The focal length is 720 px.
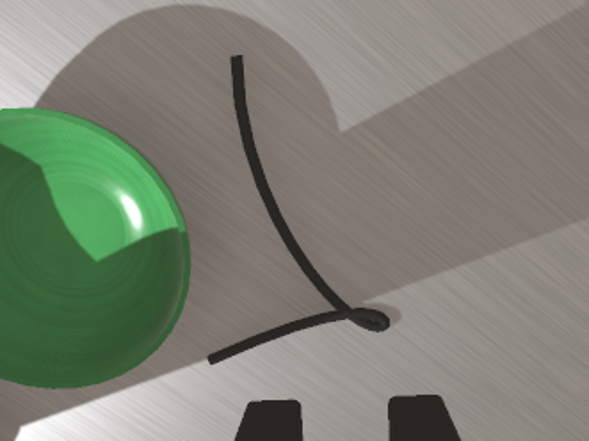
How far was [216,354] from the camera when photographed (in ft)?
1.307

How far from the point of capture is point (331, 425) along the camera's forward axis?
0.414 meters

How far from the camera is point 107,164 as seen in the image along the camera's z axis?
37.0cm

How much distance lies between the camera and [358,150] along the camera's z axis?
376 millimetres

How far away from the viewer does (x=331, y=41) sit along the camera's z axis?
36.4 centimetres

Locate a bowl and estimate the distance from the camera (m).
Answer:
(41, 248), 0.386 m
